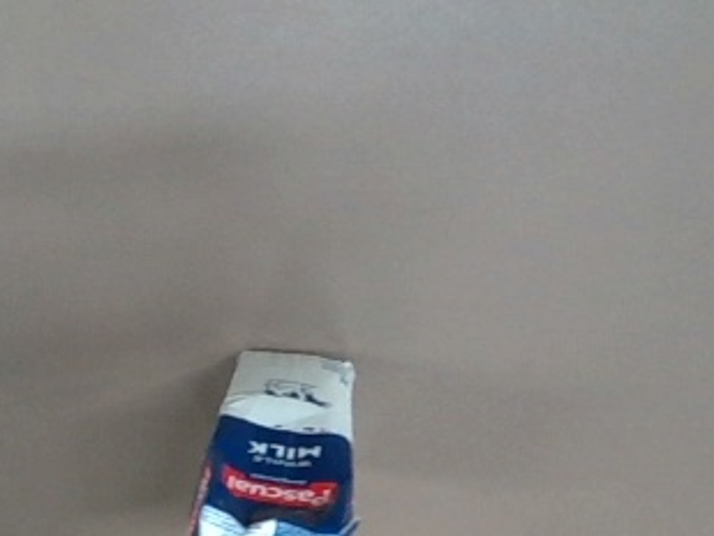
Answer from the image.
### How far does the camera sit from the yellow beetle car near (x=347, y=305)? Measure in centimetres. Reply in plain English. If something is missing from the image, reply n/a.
n/a

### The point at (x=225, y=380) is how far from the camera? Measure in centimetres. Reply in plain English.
Its depth is about 56.9 centimetres.

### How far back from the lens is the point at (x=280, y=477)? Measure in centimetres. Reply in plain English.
The camera is 41.2 centimetres from the point at (x=280, y=477).

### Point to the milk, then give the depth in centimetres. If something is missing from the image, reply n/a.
(x=269, y=520), 38.1 centimetres

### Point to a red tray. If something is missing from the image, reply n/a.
n/a

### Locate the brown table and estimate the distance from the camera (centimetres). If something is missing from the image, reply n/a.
(x=689, y=125), 55.3 centimetres

